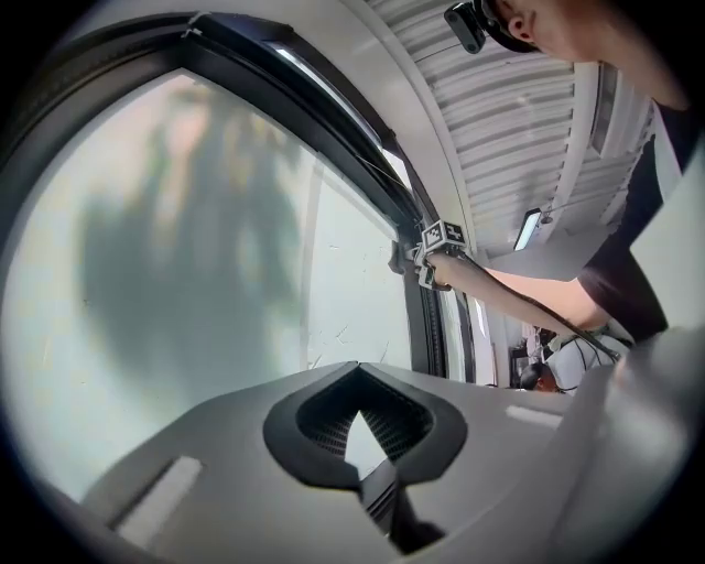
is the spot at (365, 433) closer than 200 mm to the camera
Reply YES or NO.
NO
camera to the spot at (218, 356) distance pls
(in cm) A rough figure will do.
About 14 cm
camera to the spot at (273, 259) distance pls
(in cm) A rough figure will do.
About 22 cm
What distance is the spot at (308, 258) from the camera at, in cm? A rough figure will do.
About 27 cm
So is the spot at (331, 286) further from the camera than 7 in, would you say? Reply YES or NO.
YES
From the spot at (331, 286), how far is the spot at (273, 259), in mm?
About 112 mm
